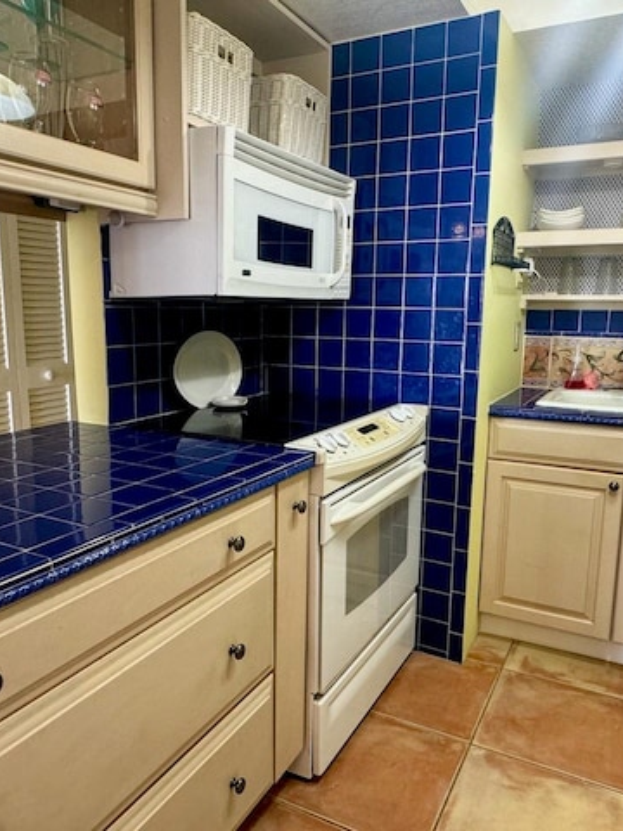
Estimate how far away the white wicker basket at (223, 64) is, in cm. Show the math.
Opposite edges: (211, 20), (211, 123)
Real size ≈ 24.8 cm
Apparent size = 123 − 20 = 103 px
Focal length ≈ 640 px
Distance from the camera = focal length × real size ÷ apparent size = 640 × 24.8 ÷ 103 = 154.1 cm
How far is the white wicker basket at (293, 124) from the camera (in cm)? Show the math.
Opposite edges: (289, 73), (289, 152)
Real size ≈ 22.8 cm
Apparent size = 152 − 73 = 79 px
Distance from the camera = focal length × real size ÷ apparent size = 640 × 22.8 ÷ 79 = 184.7 cm
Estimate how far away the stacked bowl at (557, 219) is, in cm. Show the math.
Opposite edges: (536, 219), (585, 216)
Real size ≈ 17.6 cm
Apparent size = √((585 − 536)² + (219 − 216)²) = 49 px
Distance from the camera = focal length × real size ÷ apparent size = 640 × 17.6 ÷ 49 = 229.9 cm
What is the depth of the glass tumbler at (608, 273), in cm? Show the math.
Opposite edges: (608, 256), (606, 294)
Real size ≈ 14.3 cm
Apparent size = √((608 − 606)² + (294 − 256)²) = 38 px
Distance from the camera = focal length × real size ÷ apparent size = 640 × 14.3 ÷ 38 = 240.8 cm
